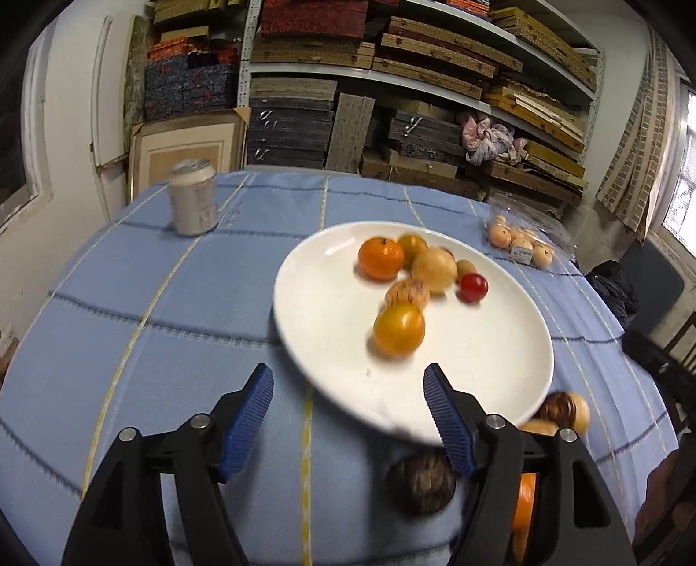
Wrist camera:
(1) which is nearer, the drink can located at x=193, y=204 or the tan pear located at x=435, y=270
Return JSON.
Solution: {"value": "tan pear"}
(2) which is nearer, the white plate located at x=493, y=364 or pixel x=516, y=128
Return JSON.
Solution: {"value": "white plate located at x=493, y=364"}
(3) which is nearer, the orange located at x=399, y=328 or pixel x=392, y=81
Return JSON.
Solution: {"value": "orange located at x=399, y=328"}
(4) which is nearer, pixel x=235, y=349 or pixel x=248, y=399
Return JSON.
Solution: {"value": "pixel x=248, y=399"}
